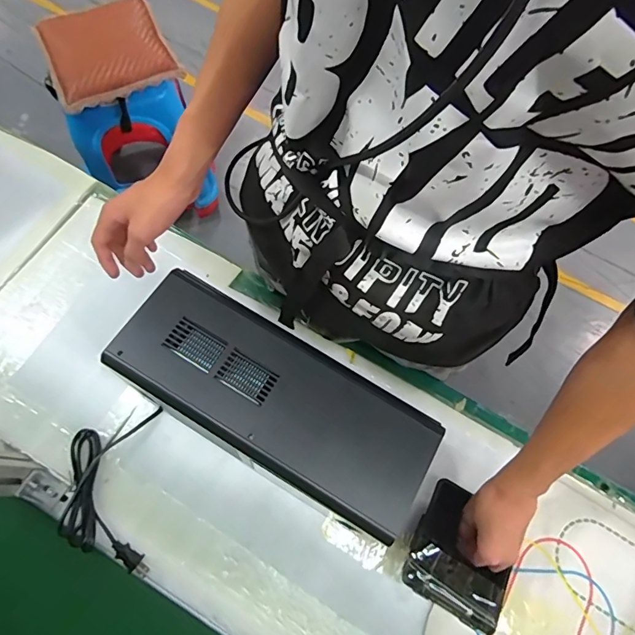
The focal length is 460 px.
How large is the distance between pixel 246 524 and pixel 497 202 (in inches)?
20.41

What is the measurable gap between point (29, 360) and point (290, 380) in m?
0.42

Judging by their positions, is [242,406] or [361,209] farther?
[242,406]

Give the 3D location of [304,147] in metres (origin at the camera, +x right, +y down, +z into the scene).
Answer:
(-0.010, -0.129, 0.344)

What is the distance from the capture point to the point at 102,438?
62.8cm

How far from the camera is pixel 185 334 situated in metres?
0.50

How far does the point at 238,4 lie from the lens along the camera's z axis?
1.261ft

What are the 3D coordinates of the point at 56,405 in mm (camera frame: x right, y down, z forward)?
(-366, 123, 638)

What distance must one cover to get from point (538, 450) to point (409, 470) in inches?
5.33

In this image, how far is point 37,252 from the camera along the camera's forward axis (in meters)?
0.72

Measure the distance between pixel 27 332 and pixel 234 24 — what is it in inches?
20.86

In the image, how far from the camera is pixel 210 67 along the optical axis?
0.41 meters

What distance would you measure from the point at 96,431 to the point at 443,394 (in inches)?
20.09

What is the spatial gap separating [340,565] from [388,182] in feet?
1.68

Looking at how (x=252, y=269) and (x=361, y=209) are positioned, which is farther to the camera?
(x=252, y=269)

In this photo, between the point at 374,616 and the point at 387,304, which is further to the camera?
the point at 374,616

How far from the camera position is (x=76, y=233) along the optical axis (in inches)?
28.84

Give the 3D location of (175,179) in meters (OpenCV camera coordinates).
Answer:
(-0.141, -0.137, 0.453)

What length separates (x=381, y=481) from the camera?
0.46m

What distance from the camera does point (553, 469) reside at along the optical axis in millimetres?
470

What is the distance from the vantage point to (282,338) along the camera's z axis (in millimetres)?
510

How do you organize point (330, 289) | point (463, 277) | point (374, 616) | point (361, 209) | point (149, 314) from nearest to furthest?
point (361, 209) → point (463, 277) → point (330, 289) → point (149, 314) → point (374, 616)

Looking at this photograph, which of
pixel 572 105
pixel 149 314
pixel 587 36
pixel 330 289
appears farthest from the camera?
pixel 149 314
